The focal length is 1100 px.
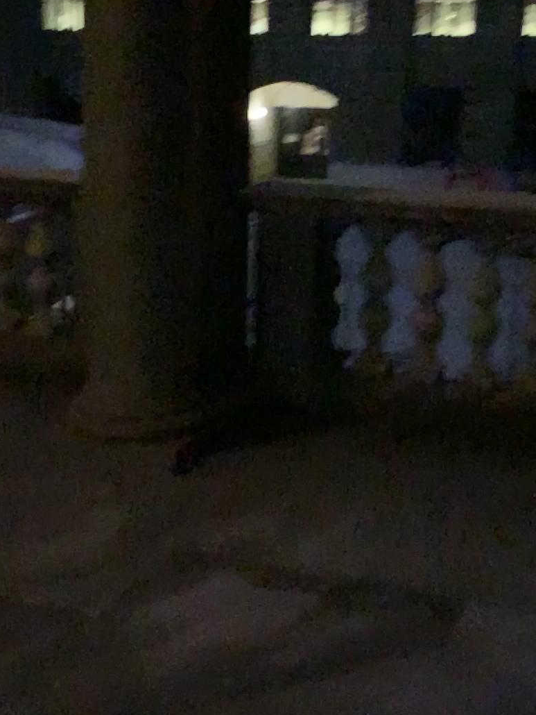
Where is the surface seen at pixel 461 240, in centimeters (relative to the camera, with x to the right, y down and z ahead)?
(78, -47, 446)

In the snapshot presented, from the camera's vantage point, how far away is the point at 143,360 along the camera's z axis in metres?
4.31

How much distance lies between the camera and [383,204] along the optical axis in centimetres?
447

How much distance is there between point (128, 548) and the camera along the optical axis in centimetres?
362

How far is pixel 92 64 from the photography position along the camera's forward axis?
396cm

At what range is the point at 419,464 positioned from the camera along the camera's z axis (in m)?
4.35

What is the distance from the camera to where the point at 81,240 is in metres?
4.15

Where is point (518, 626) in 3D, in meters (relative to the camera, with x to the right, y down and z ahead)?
(0.71, 0.76, 3.19)

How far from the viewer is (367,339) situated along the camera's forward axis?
4715 millimetres

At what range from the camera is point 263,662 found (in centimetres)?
299

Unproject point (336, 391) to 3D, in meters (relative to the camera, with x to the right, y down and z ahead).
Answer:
(0.30, 0.15, 4.78)

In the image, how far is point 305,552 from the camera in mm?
3616

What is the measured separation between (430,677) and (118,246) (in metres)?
2.01
